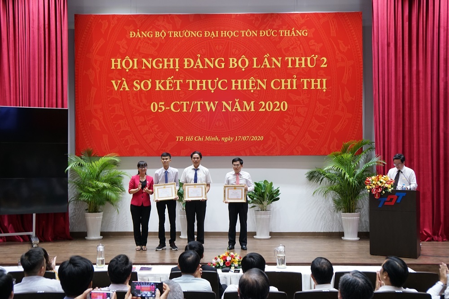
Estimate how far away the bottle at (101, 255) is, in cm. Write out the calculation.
Edge pixels: (100, 243), (100, 267)
Physical size: about 29.3 cm
Apparent size = 267 - 243 = 24 px
Focal length: about 520 px
Depth = focal length * physical size / apparent size = 520 * 29.3 / 24 = 634.8 cm
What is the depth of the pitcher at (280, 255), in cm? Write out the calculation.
Edge pixels: (279, 244), (281, 268)
Physical size: about 26.7 cm
Apparent size = sqrt((281 - 279)^2 + (268 - 244)^2) = 24 px
Depth = focal length * physical size / apparent size = 520 * 26.7 / 24 = 578.5 cm
